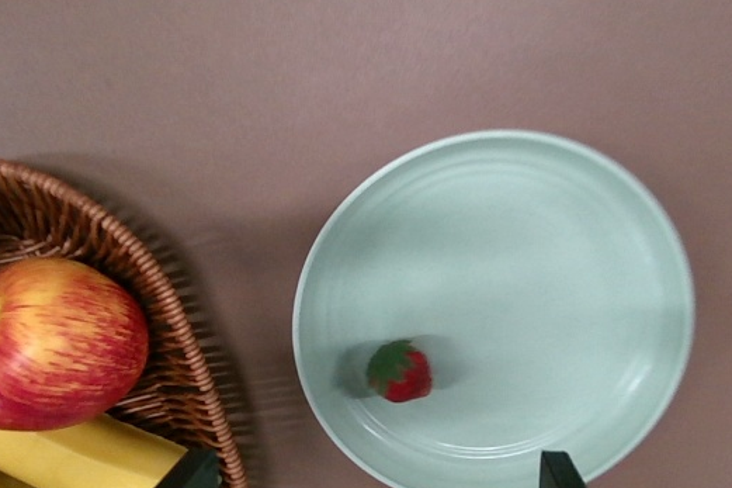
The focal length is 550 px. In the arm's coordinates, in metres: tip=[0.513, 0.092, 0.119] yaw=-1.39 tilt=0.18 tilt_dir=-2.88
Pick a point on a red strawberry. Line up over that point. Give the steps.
Red strawberry: at (399, 376)
Where the gripper would land: (390, 310)
Error right in the picture ~ 0.004 m
Error up in the picture ~ -0.025 m
Picture right, in the arm's axes = (cos(yaw), sin(yaw)) = (cos(-1.39), sin(-1.39)) = (0.180, -0.984)
Picture up, in the arm's axes = (-sin(yaw), cos(yaw)) = (0.984, 0.180)
Move = error right * picture right + error up * picture up = 0.004 * (0.180, -0.984) + (-0.025) * (0.984, 0.180) = (-0.024, -0.008) m
Target = tip + move = (0.513, 0.092) + (-0.024, -0.008) = (0.489, 0.084) m
Length of the move = sqrt((-0.024)**2 + (-0.008)**2) = 0.025 m
Lined up already (within 0.02 m)? 0.025 >= 0.02, so no
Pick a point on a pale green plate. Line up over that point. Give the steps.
Pale green plate: at (505, 249)
Where the gripper would land: (390, 310)
Error right in the picture ~ 0.060 m
Error up in the picture ~ 0.031 m
Picture right, in the arm's axes = (cos(yaw), sin(yaw)) = (cos(-1.39), sin(-1.39)) = (0.180, -0.984)
Picture up, in the arm's axes = (-sin(yaw), cos(yaw)) = (0.984, 0.180)
Move = error right * picture right + error up * picture up = 0.060 * (0.180, -0.984) + 0.031 * (0.984, 0.180) = (0.041, -0.053) m
Target = tip + move = (0.513, 0.092) + (0.041, -0.053) = (0.554, 0.039) m
Length of the move = sqrt(0.041**2 + (-0.053)**2) = 0.067 m
Lined up already (within 0.02 m)? 0.067 >= 0.02, so no
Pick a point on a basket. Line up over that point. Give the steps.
Basket: at (27, 214)
Where the gripper would land: (390, 310)
Error right in the picture ~ -0.169 m
Error up in the picture ~ 0.058 m
Picture right, in the arm's axes = (cos(yaw), sin(yaw)) = (cos(-1.39), sin(-1.39)) = (0.180, -0.984)
Picture up, in the arm's axes = (-sin(yaw), cos(yaw)) = (0.984, 0.180)
Move = error right * picture right + error up * picture up = -0.169 * (0.180, -0.984) + 0.058 * (0.984, 0.180) = (0.027, 0.177) m
Target = tip + move = (0.513, 0.092) + (0.027, 0.177) = (0.540, 0.269) m
Length of the move = sqrt(0.027**2 + 0.177**2) = 0.179 m
Lined up already (within 0.02 m)? 0.179 >= 0.02, so no
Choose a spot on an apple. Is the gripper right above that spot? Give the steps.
Apple: at (52, 334)
Where the gripper would land: (390, 310)
Error right in the picture ~ -0.131 m
Error up in the picture ~ 0.020 m, after correcting for the viewing angle (in raw pixels, the point is below the landing spot)
Picture right, in the arm's axes = (cos(yaw), sin(yaw)) = (cos(-1.39), sin(-1.39)) = (0.180, -0.984)
Picture up, in the arm's axes = (-sin(yaw), cos(yaw)) = (0.984, 0.180)
Move = error right * picture right + error up * picture up = -0.131 * (0.180, -0.984) + 0.020 * (0.984, 0.180) = (-0.004, 0.133) m
Target = tip + move = (0.513, 0.092) + (-0.004, 0.133) = (0.509, 0.225) m
Length of the move = sqrt((-0.004)**2 + 0.133**2) = 0.133 m
Lined up (within 0.02 m)? 0.133 >= 0.02, so no
